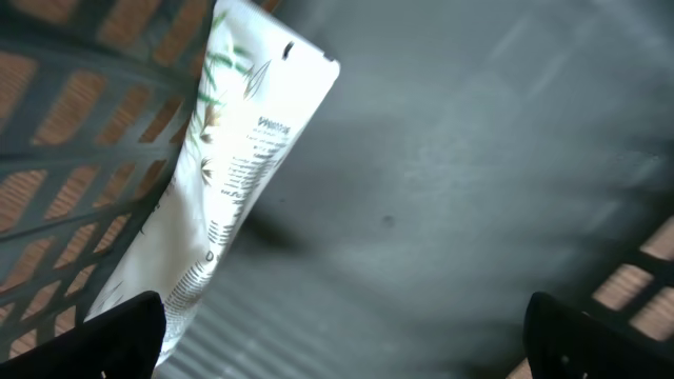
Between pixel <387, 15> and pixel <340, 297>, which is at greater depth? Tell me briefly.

My answer is pixel <340, 297>.

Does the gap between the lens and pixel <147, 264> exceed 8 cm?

Yes.

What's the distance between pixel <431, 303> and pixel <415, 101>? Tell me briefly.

Close to 12.4 cm.

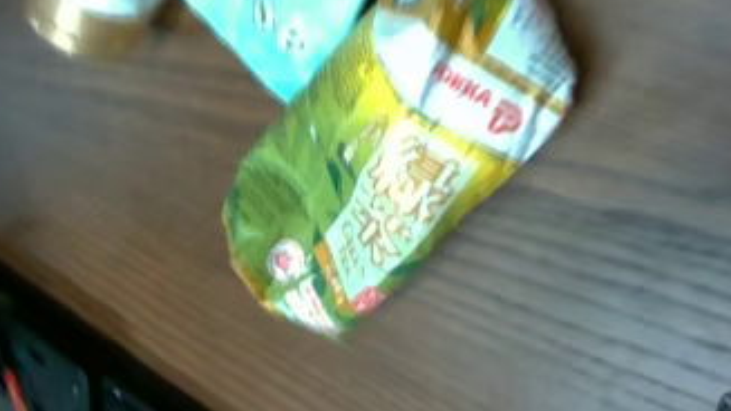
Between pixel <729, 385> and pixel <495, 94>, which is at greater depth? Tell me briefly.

My answer is pixel <729, 385>.

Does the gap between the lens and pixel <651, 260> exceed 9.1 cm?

Yes.

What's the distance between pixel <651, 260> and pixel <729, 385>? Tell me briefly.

Close to 4.3 cm.

